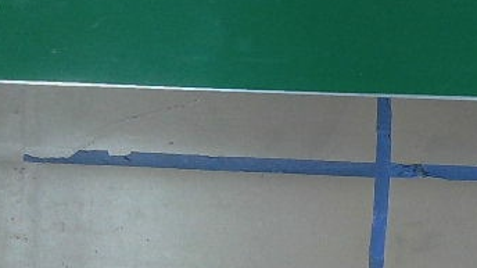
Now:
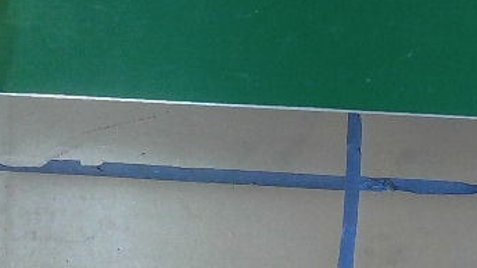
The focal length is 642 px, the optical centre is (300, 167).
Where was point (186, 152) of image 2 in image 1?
[214, 140]
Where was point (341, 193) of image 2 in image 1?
[372, 180]
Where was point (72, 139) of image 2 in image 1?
[100, 129]
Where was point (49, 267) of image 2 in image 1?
[78, 258]
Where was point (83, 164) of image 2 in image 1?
[111, 154]
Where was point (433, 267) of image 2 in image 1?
[465, 254]
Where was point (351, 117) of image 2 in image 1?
[381, 102]
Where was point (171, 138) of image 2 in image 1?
[199, 126]
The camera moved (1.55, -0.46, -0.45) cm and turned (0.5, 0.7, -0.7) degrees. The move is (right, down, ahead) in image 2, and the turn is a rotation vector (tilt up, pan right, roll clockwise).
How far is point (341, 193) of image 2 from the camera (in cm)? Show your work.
Same point in image 1: (372, 180)
Lens distortion: small
With the camera's turn undone = (372, 180) rotated by (-0.5, -0.7, 0.7) degrees = (364, 186)
Parallax in x = 364 - 341 = 23 px
Pixels from centre = 364 - 300 = 64 px
Depth = (focal length · move right - pixels from centre · move ahead) / parallax = (642 · 1.55 - 64 · (-0.45)) / 23 = (995.1 - (-28.8)) / 23 = 1023.9 / 23 = 44.5 cm
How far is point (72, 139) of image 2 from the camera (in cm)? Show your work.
Same point in image 1: (100, 129)
Lens distortion: small
With the camera's turn undone = (100, 129) rotated by (-0.5, -0.7, 0.7) degrees = (92, 132)
Parallax in x = 92 - 72 = 20 px
Pixels from centre = 92 - 300 = -208 px
Depth = (focal length · move right - pixels from centre · move ahead) / parallax = (642 · 1.55 - (-208) · (-0.45)) / 20 = (995.1 - 93.6) / 20 = 901.5 / 20 = 45.1 cm
